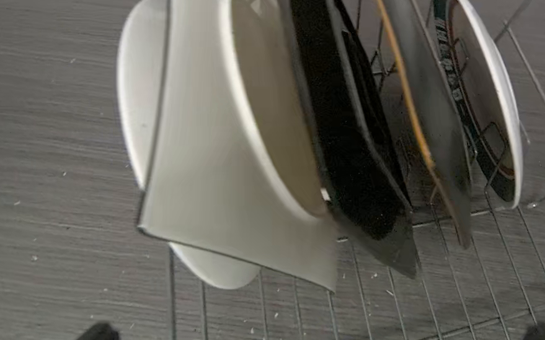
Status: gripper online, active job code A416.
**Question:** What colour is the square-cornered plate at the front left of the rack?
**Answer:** It is off-white.

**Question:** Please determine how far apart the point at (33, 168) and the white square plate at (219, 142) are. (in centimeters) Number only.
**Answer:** 30.3

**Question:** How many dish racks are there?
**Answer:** There is one dish rack.

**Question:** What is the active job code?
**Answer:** A416

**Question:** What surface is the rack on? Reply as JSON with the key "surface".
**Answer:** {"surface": "grey wood-grain surface"}

